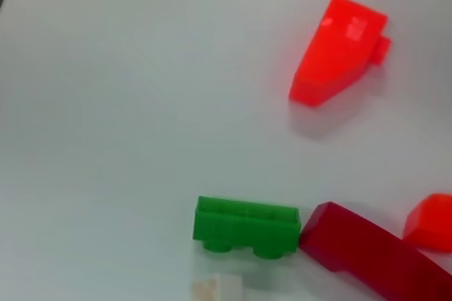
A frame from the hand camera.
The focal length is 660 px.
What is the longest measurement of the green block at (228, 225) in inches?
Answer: Around 1.2 in, longest side.
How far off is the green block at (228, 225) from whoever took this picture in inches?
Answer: Somewhere near 7.6 in.
